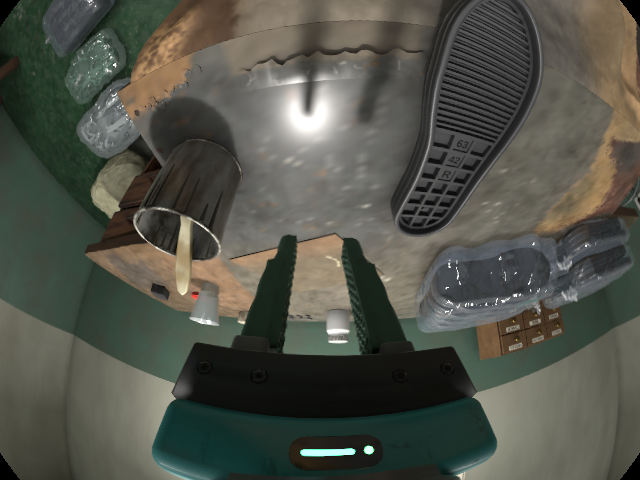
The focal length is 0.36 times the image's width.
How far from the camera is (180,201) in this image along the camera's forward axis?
156 millimetres

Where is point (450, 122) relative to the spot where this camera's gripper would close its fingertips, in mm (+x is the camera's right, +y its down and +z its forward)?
(111, -105, -11)

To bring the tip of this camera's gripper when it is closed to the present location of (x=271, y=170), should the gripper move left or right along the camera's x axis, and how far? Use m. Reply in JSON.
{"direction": "left", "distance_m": 0.051}

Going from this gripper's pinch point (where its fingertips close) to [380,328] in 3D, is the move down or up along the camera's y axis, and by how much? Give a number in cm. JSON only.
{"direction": "down", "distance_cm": 2.9}

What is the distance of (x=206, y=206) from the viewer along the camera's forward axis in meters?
0.17

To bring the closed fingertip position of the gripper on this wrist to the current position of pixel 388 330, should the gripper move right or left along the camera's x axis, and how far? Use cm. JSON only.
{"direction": "right", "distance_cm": 2.6}

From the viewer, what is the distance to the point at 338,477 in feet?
0.07

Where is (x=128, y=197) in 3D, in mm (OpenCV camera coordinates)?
(-644, -143, 583)

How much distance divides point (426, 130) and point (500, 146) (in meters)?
0.08

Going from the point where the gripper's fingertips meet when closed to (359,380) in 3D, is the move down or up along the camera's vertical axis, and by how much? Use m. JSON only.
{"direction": "down", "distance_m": 0.031}

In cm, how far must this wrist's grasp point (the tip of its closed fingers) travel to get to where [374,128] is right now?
11.7

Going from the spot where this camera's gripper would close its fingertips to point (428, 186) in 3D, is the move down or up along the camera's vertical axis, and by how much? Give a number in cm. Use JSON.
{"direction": "up", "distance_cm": 6.1}

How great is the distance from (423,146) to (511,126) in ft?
0.31

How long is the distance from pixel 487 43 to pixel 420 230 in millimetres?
227

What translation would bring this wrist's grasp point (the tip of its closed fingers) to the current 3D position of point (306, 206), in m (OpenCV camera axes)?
(-0.016, -0.046, 0.117)

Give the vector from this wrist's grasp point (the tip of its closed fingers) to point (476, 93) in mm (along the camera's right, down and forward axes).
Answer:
(125, -122, -40)

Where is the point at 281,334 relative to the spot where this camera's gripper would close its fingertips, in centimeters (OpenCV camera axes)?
(-1.5, 3.2, -8.3)

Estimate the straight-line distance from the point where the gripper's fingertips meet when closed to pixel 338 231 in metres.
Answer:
0.17

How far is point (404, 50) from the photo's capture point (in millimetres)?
122

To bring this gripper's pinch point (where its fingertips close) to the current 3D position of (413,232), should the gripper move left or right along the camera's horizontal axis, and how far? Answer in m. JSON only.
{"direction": "right", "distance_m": 0.118}
